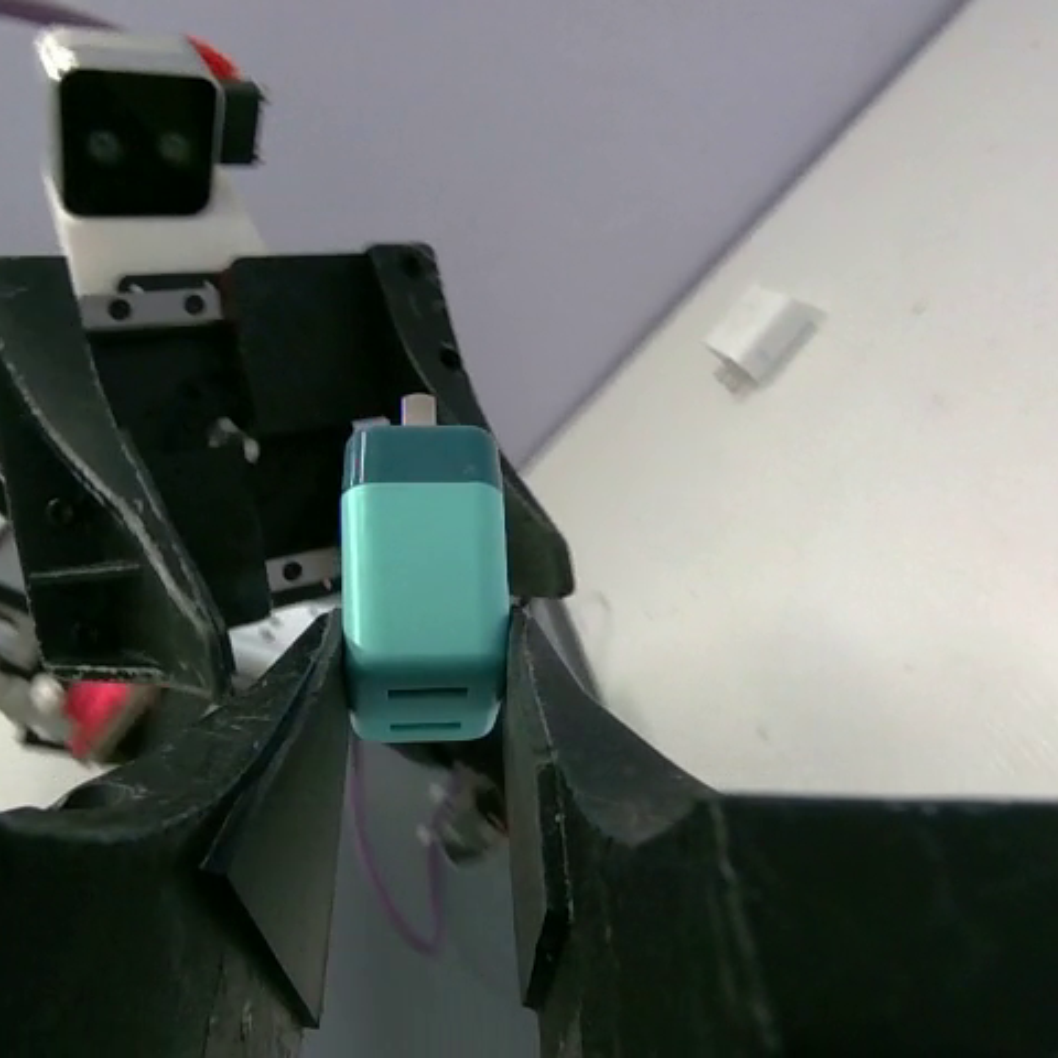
the small white plastic block at <768, 325> aperture needed ... 0.056 m
object length the small white plastic block at <768, 325> ... 0.082 m
larger camera distance the light-blue adapter at <426, 596> or the small white plastic block at <768, 325> ... The small white plastic block
